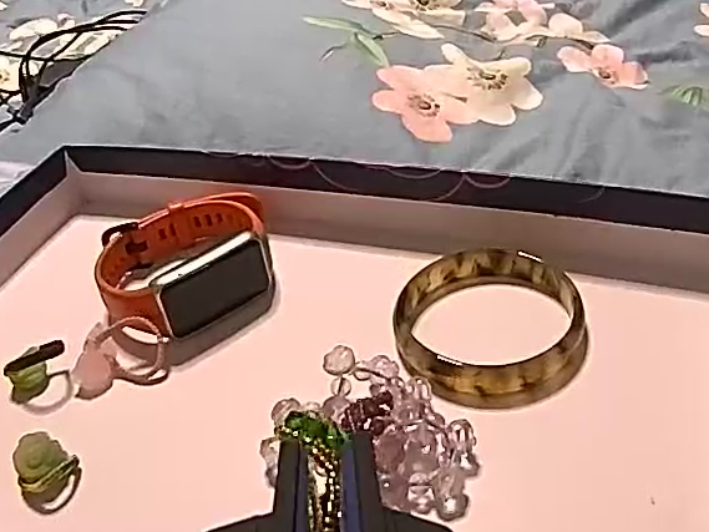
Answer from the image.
Q1. If you start at the orange-strapped watch and move toward the shallow white-lined tray at [627, 501] in the picture, do you go down or up?
A1. down

Q2. Does the orange-strapped watch have a width below 3 cm? Answer yes or no.
A2. no

Q3. For the shallow white-lined tray at [627, 501] to end up horizontally centred in the image, which way sideways does it need to move?
A3. left

Q4. Would the orange-strapped watch need to be nudged right or left to be horizontally centred in the image?
A4. right

